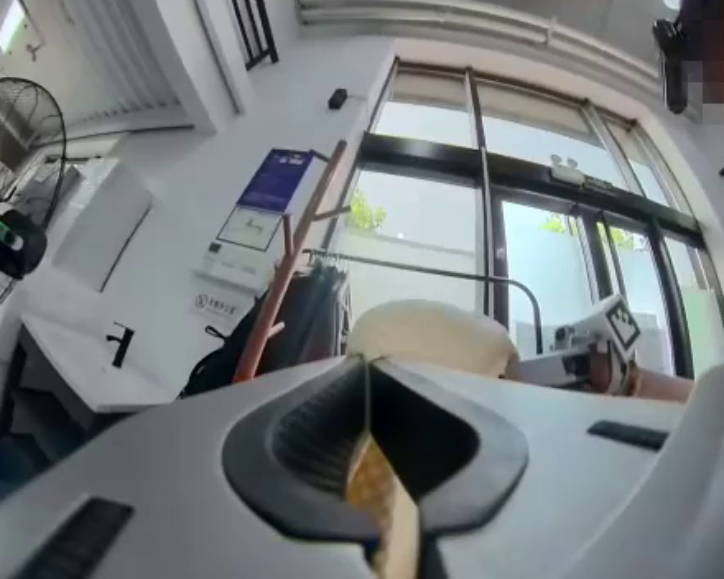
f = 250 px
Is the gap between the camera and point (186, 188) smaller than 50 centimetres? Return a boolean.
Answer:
False
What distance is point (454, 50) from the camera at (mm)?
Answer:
The camera is 1932 millimetres from point (454, 50).
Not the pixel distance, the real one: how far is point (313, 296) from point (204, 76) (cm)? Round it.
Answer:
Looks like 171 centimetres.
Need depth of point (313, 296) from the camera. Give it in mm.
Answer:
Somewhere near 695 millimetres.
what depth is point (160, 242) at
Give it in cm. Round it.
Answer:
Point (160, 242) sits about 113 centimetres away.
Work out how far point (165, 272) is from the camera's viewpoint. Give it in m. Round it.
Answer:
Maybe 1.07 metres.
